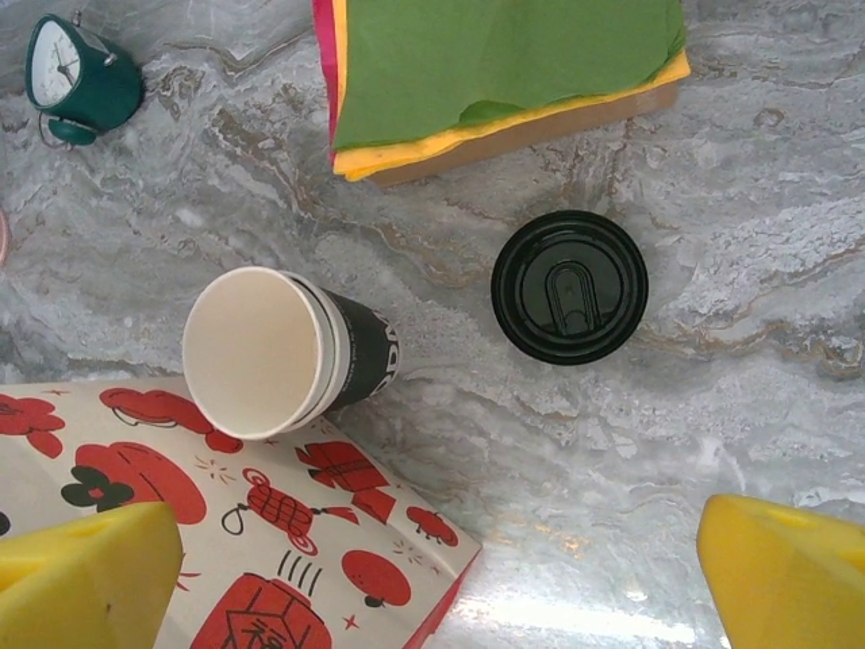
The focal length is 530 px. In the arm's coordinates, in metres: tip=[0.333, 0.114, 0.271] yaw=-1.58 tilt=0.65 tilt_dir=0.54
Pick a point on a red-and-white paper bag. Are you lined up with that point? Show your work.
Red-and-white paper bag: pixel (204, 542)
Going straight down, the gripper lands at: (592, 418)
Offset right in the picture ≈ -0.131 m
Offset up in the picture ≈ -0.036 m
Picture right, in the arm's axes = (cos(yaw), sin(yaw)) = (cos(-1.58), sin(-1.58)) = (-0.009, -1.000)
Picture up, in the arm's axes = (-sin(yaw), cos(yaw)) = (1.000, -0.009)
Move = offset right · picture right + offset up · picture up = -0.131 · (-0.009, -1.000) + (-0.036) · (1.000, -0.009) = (-0.035, 0.131) m
New position = tip + move = (0.333, 0.114) + (-0.035, 0.131) = (0.298, 0.245) m
Distance to move = √((-0.035)² + 0.131²) = 0.136 m
Lined up (within 0.02 m)? 0.136 ≥ 0.02, so no
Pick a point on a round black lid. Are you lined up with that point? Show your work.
Round black lid: pixel (568, 287)
Going straight down, the gripper lands at: (592, 418)
Offset right in the picture ≈ -0.008 m
Offset up in the picture ≈ 0.081 m
Picture right, in the arm's axes = (cos(yaw), sin(yaw)) = (cos(-1.58), sin(-1.58)) = (-0.009, -1.000)
Picture up, in the arm's axes = (-sin(yaw), cos(yaw)) = (1.000, -0.009)
Move = offset right · picture right + offset up · picture up = -0.008 · (-0.009, -1.000) + 0.081 · (1.000, -0.009) = (0.081, 0.007) m
New position = tip + move = (0.333, 0.114) + (0.081, 0.007) = (0.414, 0.121) m
Distance to move = √(0.081² + 0.007²) = 0.081 m
Lined up (within 0.02 m)? 0.081 ≥ 0.02, so no
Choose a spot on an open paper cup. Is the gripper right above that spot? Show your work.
Open paper cup: pixel (277, 352)
Going straight down, the gripper lands at: (592, 418)
Offset right in the picture ≈ -0.143 m
Offset up in the picture ≈ 0.042 m
Picture right, in the arm's axes = (cos(yaw), sin(yaw)) = (cos(-1.58), sin(-1.58)) = (-0.009, -1.000)
Picture up, in the arm's axes = (-sin(yaw), cos(yaw)) = (1.000, -0.009)
Move = offset right · picture right + offset up · picture up = -0.143 · (-0.009, -1.000) + 0.042 · (1.000, -0.009) = (0.043, 0.143) m
New position = tip + move = (0.333, 0.114) + (0.043, 0.143) = (0.376, 0.257) m
Distance to move = √(0.043² + 0.143²) = 0.149 m
Lined up (within 0.02 m)? 0.149 ≥ 0.02, so no
